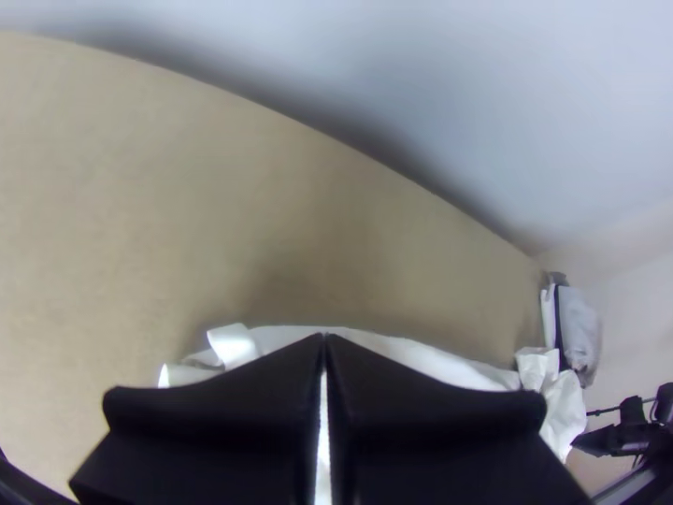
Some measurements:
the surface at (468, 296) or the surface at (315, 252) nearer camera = surface at (315, 252)
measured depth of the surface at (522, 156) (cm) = 57.8
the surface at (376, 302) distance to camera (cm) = 25.1
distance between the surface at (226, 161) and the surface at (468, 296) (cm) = 29.8
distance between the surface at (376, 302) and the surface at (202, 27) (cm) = 40.4
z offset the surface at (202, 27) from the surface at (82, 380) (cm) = 21.5
